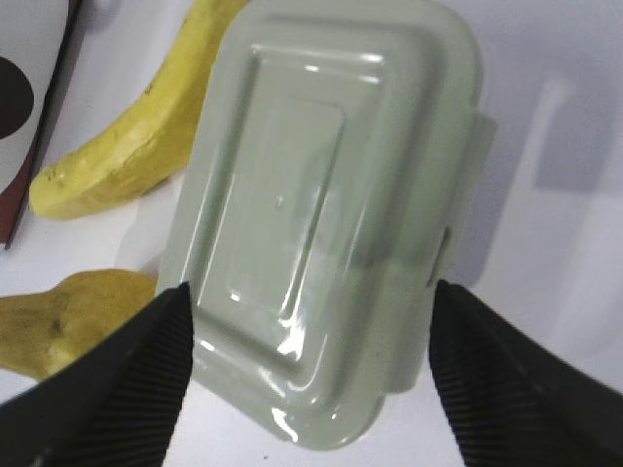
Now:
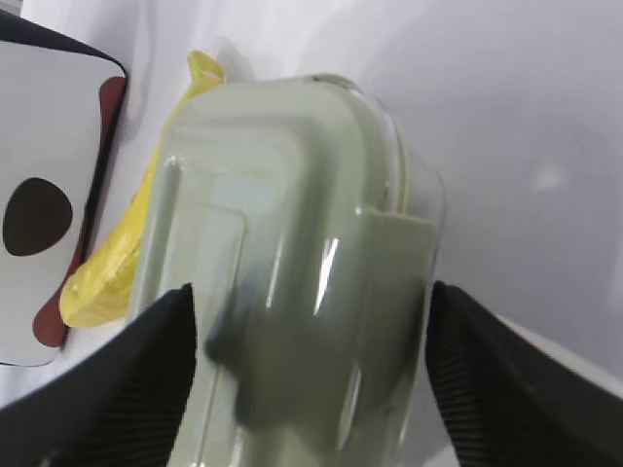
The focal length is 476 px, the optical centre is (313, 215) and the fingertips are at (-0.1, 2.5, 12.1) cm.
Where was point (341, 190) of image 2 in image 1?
[448, 92]
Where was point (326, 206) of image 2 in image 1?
[435, 104]
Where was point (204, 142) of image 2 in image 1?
[295, 38]
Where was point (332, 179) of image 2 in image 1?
[440, 82]
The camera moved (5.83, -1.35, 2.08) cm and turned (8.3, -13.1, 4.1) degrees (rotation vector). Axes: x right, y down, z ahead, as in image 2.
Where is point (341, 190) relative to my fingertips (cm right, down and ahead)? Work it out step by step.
Same point in image 1: (448, 92)
Lens distortion: small
Corrected for the turn = (448, 92) rotated by (-8.3, 13.1, -4.1) degrees = (562, 142)
Parallax in x = 562 - 341 = 221 px
Pixels from centre = 562 - 313 = 249 px
Depth = (focal length · move right - pixels from centre · move ahead) / parallax = (476 · 5.83 - 249 · 2.08) / 221 = (2775.08 - 517.92) / 221 = 2257.16 / 221 = 10.2 cm
Right of the camera = (x - centre x) · depth / focal length = (341 - 313) · 10.2 / 476 = 0.6 cm
Down from the camera = (y - centre y) · depth / focal length = (190 - 215) · 10.2 / 476 = -0.5 cm
Offset = (right, down, depth) - fingertips = (0.6, -0.5, 10.2) - (-0.1, 2.5, 12.1) = (0.7, -3.0, -1.9) cm
Between the fingers? no
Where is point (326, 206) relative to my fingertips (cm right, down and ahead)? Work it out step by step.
Same point in image 1: (435, 104)
Lens distortion: small
Corrected for the turn = (435, 104) rotated by (-8.3, 13.1, -4.1) degrees = (549, 156)
Parallax in x = 549 - 326 = 223 px
Pixels from centre = 549 - 313 = 236 px
Depth = (focal length · move right - pixels from centre · move ahead) / parallax = (476 · 5.83 - 236 · 2.08) / 223 = (2775.08 - 490.88) / 223 = 2284.2 / 223 = 10.2 cm
Right of the camera = (x - centre x) · depth / focal length = (326 - 313) · 10.2 / 476 = 0.3 cm
Down from the camera = (y - centre y) · depth / focal length = (206 - 215) · 10.2 / 476 = -0.2 cm
Offset = (right, down, depth) - fingertips = (0.3, -0.2, 10.2) - (-0.1, 2.5, 12.1) = (0.4, -2.7, -1.9) cm
Between the fingers? no
